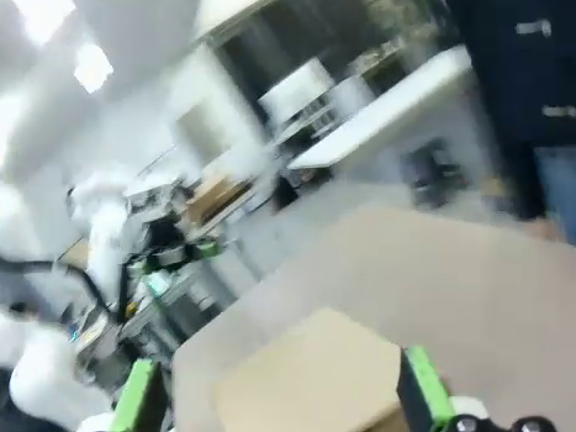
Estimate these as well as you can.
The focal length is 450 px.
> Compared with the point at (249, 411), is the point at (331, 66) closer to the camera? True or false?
False
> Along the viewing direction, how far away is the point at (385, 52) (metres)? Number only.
6.80
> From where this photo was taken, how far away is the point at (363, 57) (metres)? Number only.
6.61
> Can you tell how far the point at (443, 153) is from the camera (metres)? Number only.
2.95
